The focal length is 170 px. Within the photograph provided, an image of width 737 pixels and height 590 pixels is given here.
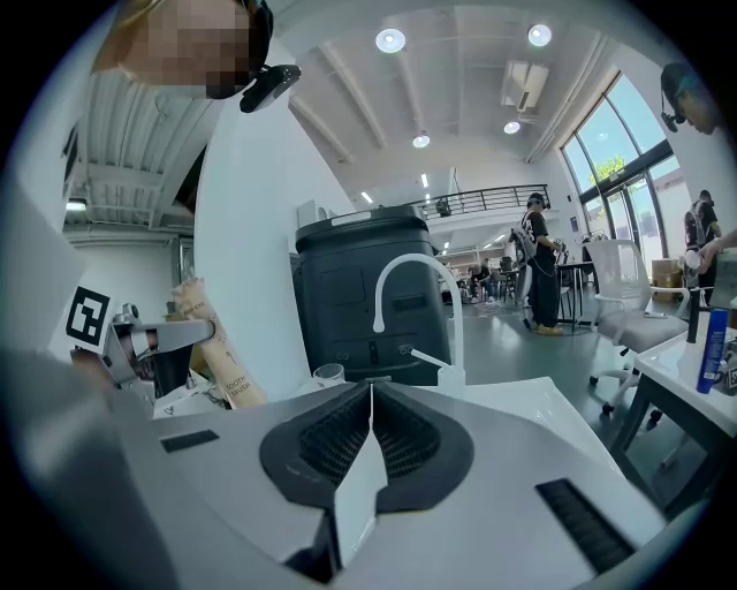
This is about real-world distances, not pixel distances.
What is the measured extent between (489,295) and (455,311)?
14.439 feet

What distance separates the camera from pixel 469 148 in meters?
3.825

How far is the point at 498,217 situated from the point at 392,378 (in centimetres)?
554.0

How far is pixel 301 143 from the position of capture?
192.1 cm

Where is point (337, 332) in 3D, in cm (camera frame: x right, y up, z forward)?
(-12.0, -13.1, 61.5)

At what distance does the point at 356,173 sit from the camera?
194.51 inches

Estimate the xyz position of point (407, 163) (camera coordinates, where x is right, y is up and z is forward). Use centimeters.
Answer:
(111.5, 412.5, 455.4)

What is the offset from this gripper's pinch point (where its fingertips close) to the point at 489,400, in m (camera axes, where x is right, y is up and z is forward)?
(0.278, -0.185, 0.209)

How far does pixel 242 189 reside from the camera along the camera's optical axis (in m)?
0.398

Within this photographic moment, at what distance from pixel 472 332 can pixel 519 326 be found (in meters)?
0.729

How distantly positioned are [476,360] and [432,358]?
1773mm

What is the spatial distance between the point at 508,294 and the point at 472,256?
165.5cm

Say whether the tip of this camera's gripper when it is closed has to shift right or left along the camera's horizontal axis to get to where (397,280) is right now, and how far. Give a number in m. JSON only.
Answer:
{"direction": "right", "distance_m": 0.097}

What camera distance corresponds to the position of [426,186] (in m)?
4.830

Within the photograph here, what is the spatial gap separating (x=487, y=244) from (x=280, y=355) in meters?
5.876

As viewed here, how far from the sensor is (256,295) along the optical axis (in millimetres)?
447

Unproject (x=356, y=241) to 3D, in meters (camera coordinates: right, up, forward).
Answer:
(-0.050, 0.189, 0.581)

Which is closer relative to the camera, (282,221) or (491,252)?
(282,221)

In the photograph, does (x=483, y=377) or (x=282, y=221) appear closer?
(x=282, y=221)

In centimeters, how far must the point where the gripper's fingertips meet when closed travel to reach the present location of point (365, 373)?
55.3

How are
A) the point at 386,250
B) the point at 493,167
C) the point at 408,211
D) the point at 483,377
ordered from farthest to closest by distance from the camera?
1. the point at 493,167
2. the point at 483,377
3. the point at 386,250
4. the point at 408,211

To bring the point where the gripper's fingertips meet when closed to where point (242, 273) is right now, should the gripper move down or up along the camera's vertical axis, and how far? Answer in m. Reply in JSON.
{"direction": "up", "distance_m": 0.115}

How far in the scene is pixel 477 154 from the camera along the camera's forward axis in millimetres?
3854

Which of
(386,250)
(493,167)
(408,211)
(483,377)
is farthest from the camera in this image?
(493,167)

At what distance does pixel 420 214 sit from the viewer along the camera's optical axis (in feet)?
1.743

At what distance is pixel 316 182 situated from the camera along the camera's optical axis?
2.212 m
